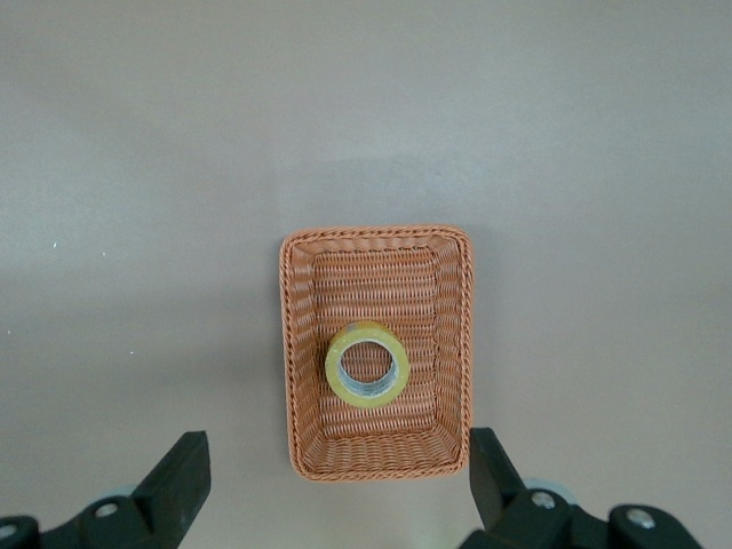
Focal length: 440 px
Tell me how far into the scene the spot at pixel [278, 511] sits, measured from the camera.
Maybe 658 mm.
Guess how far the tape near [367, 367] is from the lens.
It's 629 mm away.
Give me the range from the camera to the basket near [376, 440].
Roughly 635 mm.
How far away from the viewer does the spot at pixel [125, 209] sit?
That's 599 mm.
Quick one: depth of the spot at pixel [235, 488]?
I'd say 652 mm.
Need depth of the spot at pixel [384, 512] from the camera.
The depth is 658 mm.
